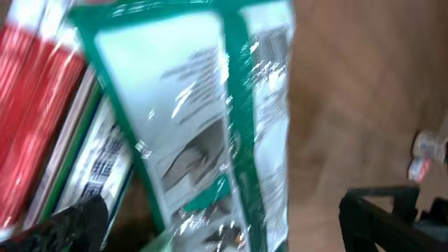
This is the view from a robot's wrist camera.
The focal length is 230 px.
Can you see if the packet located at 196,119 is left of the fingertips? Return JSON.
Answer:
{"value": true}
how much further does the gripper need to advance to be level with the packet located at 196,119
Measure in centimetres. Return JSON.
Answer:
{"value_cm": 4.6}
